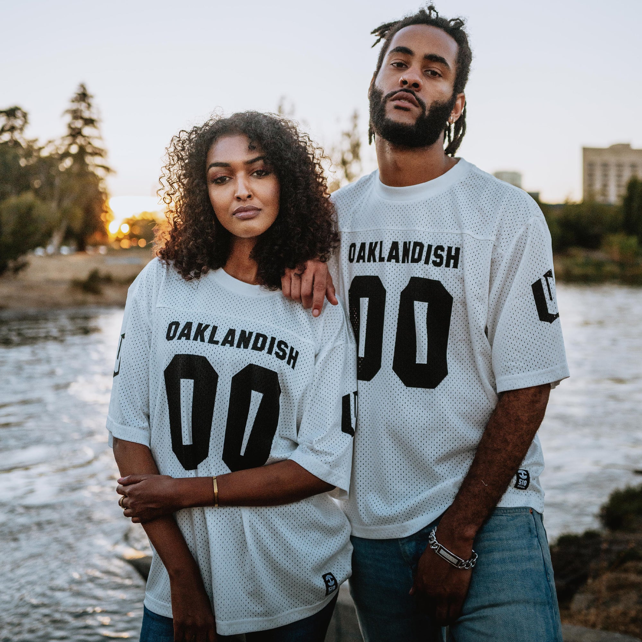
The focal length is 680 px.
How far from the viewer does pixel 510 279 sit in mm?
2121

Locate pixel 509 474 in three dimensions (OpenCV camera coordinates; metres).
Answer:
(0.57, 0.47, 2.05)

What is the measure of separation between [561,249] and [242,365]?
70.3 meters

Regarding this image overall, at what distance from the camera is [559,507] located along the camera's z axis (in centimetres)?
637

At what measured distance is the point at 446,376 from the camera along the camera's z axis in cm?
220

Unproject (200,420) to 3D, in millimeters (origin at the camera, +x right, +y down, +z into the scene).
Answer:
(-366, 302, 2061)

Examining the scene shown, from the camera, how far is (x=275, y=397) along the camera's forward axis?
2.06 metres

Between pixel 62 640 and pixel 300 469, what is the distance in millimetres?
2933

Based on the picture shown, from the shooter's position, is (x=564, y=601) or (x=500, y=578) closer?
(x=500, y=578)

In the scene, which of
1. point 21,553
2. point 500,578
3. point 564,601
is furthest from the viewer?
point 21,553

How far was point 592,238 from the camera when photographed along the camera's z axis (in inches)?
2702

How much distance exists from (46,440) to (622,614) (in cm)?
738

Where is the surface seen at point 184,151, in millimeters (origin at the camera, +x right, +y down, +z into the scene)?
(-487, -604, 2406)

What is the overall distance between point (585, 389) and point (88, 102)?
5687 centimetres

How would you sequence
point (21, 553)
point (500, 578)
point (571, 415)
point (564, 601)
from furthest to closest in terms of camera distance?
point (571, 415) → point (21, 553) → point (564, 601) → point (500, 578)

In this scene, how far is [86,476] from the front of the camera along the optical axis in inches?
294

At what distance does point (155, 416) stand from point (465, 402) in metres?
0.99

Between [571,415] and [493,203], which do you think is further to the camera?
[571,415]

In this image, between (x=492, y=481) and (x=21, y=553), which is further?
(x=21, y=553)

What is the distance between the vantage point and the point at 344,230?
2.45 metres

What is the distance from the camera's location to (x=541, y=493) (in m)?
2.18

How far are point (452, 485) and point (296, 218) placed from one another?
1.02 metres

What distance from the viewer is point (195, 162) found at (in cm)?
232
